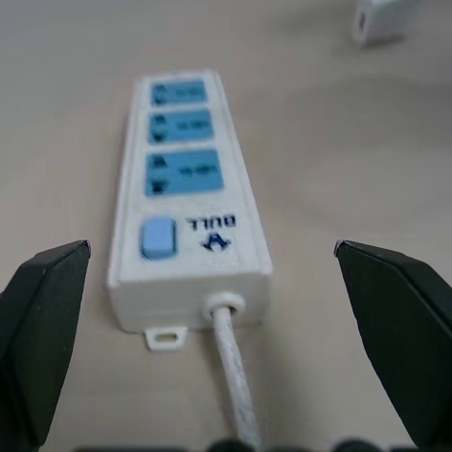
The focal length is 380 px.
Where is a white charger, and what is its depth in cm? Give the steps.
Position in the image: (387, 16)
Edges: (353, 19), (411, 19)
Size in the image = 411 − 353 = 58 px
Actual size ≈ 4.7 cm
Depth = focal length × actual size / size in the image = 380 × 4.7 / 58 = 30.8 cm
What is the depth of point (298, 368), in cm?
13.8
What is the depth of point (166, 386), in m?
0.14
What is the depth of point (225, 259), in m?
0.14
